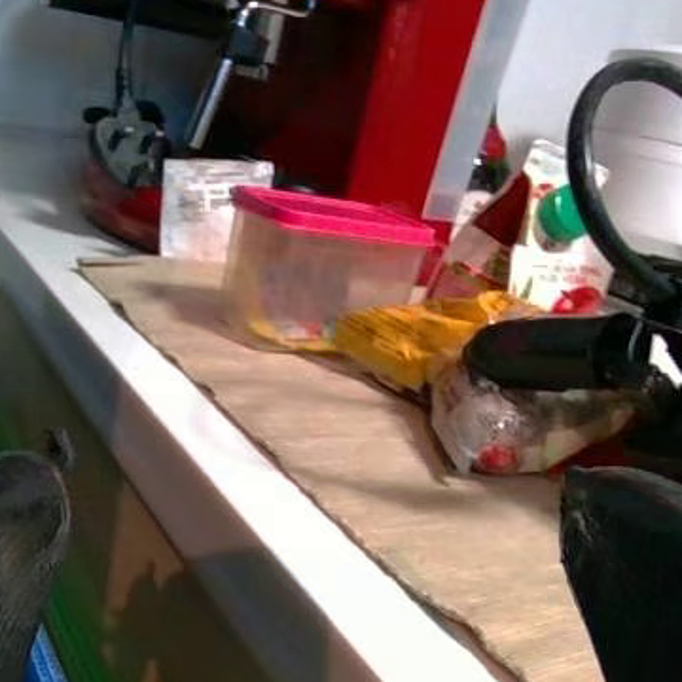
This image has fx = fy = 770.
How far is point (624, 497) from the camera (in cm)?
8.7
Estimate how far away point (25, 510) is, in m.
0.083
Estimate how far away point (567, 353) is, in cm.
23.8
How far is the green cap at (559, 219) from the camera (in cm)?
37.7
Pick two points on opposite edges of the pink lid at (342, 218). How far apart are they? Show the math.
Physical span ≈ 9.5 cm
Endpoints: (235, 203), (432, 231)
Span in the image = √((432 - 235)² + (231 - 203)²) = 199 px
